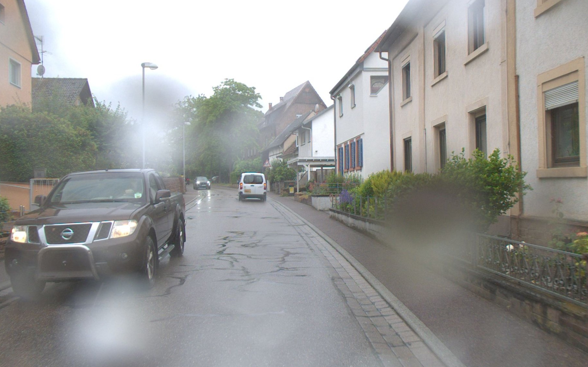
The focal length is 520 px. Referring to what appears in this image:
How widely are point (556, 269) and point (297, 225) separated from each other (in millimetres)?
13274

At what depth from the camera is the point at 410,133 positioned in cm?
1797

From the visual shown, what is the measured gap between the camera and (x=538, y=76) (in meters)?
9.04

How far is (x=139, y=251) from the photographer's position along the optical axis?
696 cm

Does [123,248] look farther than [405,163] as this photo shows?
No

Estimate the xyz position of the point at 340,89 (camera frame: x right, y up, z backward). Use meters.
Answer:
(2.87, 5.54, -32.07)

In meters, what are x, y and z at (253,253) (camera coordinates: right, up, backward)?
(-0.84, -1.39, -10.86)

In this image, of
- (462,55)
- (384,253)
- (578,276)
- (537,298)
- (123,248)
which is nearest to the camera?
(578,276)

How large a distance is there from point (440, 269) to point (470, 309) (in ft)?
6.71

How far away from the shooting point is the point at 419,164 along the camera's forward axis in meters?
16.9

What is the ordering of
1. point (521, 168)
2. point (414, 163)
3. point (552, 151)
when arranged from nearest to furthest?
point (552, 151) → point (521, 168) → point (414, 163)

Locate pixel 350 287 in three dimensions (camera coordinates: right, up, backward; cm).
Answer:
(83, -145, -762)

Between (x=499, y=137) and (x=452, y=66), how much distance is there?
355cm

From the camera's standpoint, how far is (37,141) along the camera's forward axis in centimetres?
1754

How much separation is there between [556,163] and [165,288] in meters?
6.64

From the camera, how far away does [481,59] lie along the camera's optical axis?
11600 mm

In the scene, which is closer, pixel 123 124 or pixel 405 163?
pixel 405 163

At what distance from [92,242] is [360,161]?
71.1ft

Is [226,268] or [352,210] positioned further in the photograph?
[352,210]

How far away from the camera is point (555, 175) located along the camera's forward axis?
846cm

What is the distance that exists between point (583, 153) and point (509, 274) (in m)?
2.37

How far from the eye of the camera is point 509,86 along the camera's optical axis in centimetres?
1021

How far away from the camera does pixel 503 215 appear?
346 inches
